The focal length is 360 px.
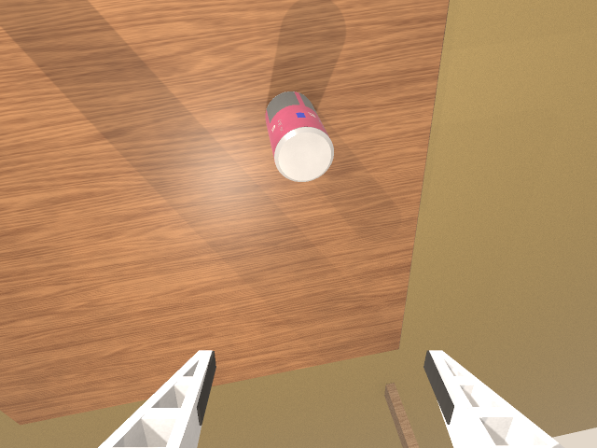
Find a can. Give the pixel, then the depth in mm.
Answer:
(298, 137), 376 mm

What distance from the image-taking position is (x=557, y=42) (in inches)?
51.35

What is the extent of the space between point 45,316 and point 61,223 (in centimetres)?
22.1

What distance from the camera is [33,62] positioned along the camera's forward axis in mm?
403

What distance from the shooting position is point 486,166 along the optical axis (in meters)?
1.60

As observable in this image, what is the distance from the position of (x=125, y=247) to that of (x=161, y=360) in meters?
0.32

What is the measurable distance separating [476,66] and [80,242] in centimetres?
137.2

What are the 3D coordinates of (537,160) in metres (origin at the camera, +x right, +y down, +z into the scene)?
(1.070, -0.286, 1.620)

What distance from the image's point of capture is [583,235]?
1.99 meters

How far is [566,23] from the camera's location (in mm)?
1269

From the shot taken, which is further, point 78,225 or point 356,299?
point 356,299

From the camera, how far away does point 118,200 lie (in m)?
0.52

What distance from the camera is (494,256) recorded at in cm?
198.2

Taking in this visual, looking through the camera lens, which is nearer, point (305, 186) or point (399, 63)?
point (399, 63)

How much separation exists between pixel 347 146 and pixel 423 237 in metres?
1.40

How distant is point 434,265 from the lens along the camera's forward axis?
1.95m

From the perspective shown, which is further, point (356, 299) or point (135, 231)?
point (356, 299)

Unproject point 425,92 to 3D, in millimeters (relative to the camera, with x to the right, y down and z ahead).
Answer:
(175, -180, 498)
